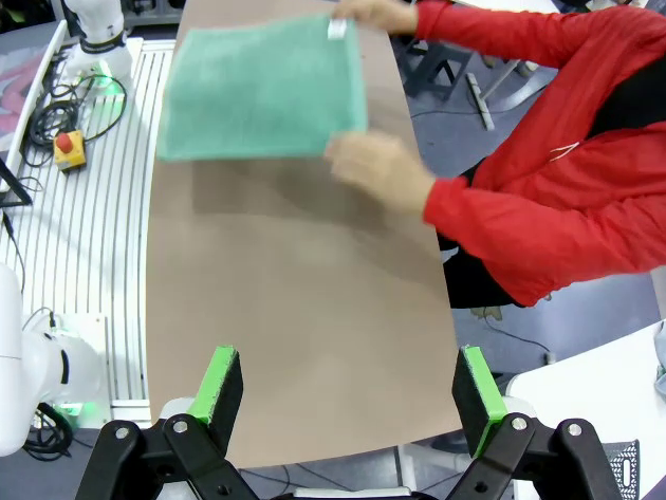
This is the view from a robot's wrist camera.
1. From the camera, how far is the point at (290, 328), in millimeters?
675 millimetres.
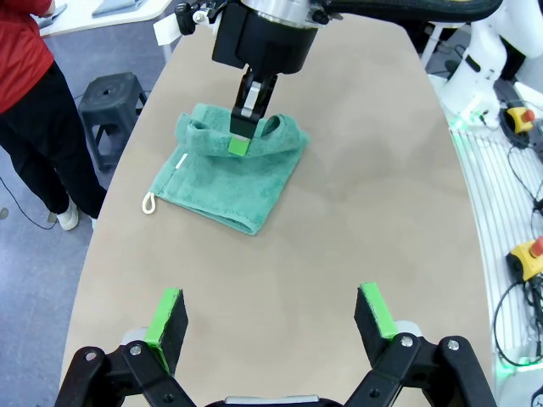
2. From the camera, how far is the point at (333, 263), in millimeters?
397 millimetres.
